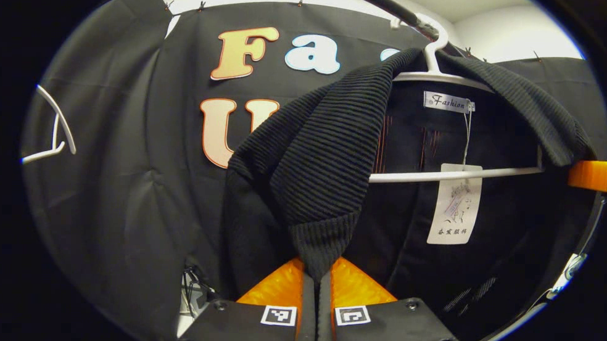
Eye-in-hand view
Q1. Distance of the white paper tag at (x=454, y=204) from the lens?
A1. 4.9 inches

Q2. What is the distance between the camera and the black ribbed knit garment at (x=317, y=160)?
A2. 4.4 inches

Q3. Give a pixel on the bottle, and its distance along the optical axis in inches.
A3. not in this picture

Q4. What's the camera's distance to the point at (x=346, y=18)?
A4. 28.1 inches

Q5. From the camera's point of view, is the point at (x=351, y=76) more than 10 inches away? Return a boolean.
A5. false

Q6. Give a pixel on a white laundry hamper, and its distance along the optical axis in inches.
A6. not in this picture

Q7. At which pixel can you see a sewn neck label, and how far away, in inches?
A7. (x=447, y=103), 4.7 inches

